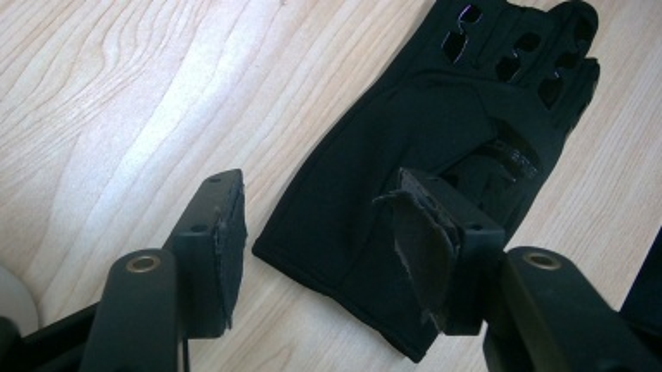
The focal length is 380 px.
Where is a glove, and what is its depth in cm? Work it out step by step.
Pixel: (464, 116)
Opposite edges: (366, 92), (529, 202)
Size in the image = sqrt((529 - 366)**2 + (202 - 92)**2) = 197 px
Physical size ~ 9.5 cm
Depth = focal length * physical size / size in the image = 380 * 9.5 / 197 = 18.3 cm
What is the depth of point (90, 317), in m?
0.070
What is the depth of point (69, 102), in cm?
17.2
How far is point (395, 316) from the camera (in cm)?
15.8
